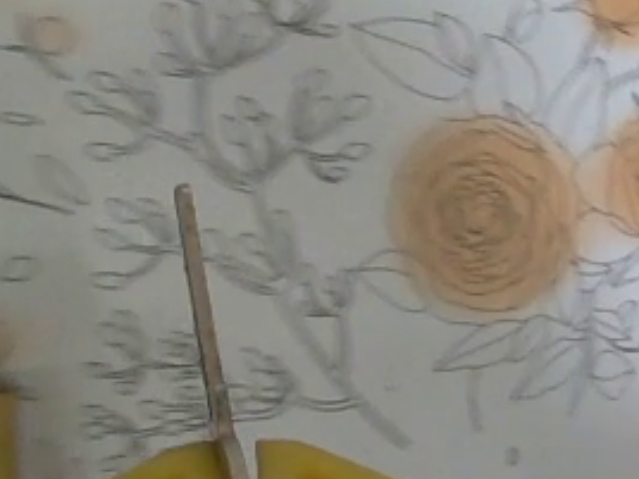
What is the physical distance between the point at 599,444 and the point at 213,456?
127 millimetres

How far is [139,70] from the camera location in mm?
165

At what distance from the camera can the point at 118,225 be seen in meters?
0.165

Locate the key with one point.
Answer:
(211, 332)

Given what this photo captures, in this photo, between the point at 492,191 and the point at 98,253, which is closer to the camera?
the point at 98,253

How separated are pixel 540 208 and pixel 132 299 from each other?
0.082 metres

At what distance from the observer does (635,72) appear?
0.639ft

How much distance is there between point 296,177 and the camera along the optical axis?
175 millimetres

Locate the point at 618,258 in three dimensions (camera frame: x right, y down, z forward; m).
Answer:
(0.060, 0.003, 0.195)

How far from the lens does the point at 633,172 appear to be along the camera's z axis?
0.641 feet

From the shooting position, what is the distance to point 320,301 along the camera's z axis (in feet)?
0.581

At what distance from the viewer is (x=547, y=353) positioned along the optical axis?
0.628 feet

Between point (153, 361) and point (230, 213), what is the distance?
0.098 ft

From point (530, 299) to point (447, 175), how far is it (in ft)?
0.098

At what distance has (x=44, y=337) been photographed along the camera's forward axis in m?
0.162

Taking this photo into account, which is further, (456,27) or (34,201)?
(456,27)

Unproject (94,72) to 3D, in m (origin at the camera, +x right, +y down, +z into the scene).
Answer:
(-0.041, -0.030, 0.163)

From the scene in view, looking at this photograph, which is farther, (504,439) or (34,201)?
(504,439)
